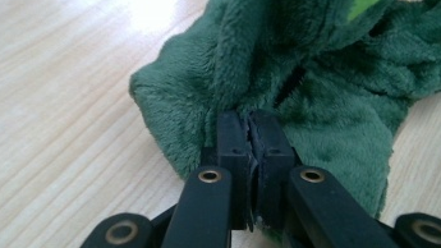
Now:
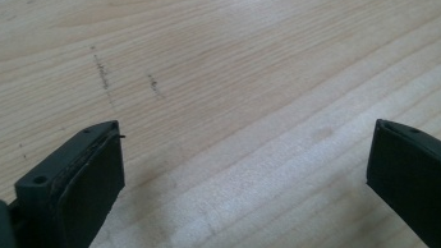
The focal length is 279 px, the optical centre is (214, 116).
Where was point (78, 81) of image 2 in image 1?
out of view
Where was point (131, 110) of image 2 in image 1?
out of view
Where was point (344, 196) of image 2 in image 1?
out of view
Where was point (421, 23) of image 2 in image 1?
[47, 144]
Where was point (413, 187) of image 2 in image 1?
on the gripper
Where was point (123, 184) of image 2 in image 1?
out of view
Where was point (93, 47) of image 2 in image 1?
out of view
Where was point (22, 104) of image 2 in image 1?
out of view
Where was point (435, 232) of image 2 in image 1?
on the gripper
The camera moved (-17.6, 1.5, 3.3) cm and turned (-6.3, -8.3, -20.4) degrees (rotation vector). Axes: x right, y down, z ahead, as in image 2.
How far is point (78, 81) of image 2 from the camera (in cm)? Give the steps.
Same point in image 1: out of view, so can't triangulate
Estimated depth ~ 13.7 cm
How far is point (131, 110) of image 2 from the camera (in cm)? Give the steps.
Same point in image 1: out of view, so can't triangulate
Estimated depth ~ 12.8 cm
